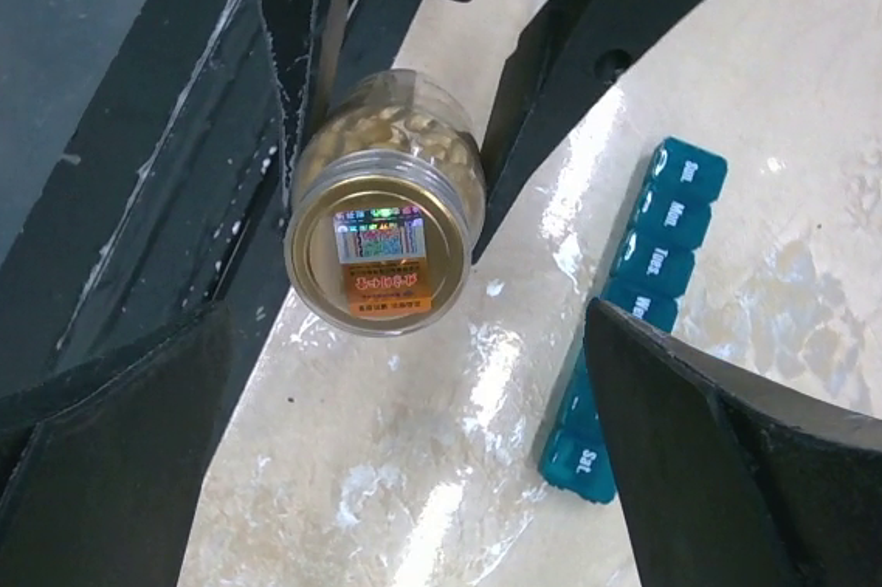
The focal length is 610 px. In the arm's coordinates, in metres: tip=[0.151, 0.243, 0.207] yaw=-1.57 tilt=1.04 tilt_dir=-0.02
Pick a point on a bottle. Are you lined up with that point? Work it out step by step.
Bottle: at (385, 228)
Going straight down, the gripper lands at: (406, 315)
Gap right in the image: about -0.005 m
Gap up in the image: about 0.016 m
Image right, in the arm's axes = (cos(yaw), sin(yaw)) = (cos(-1.57), sin(-1.57)) = (0.001, -1.000)
Image up, in the arm's axes = (-sin(yaw), cos(yaw)) = (1.000, 0.001)
Move = gap right * image right + gap up * image up = -0.005 * (0.001, -1.000) + 0.016 * (1.000, 0.001) = (0.016, 0.005) m
New position = tip + move = (0.151, 0.243) + (0.016, 0.005) = (0.167, 0.248) m
Distance to move = sqrt(0.016^2 + 0.005^2) = 0.017 m
Lined up (within 0.02 m)? 0.017 < 0.02, so yes
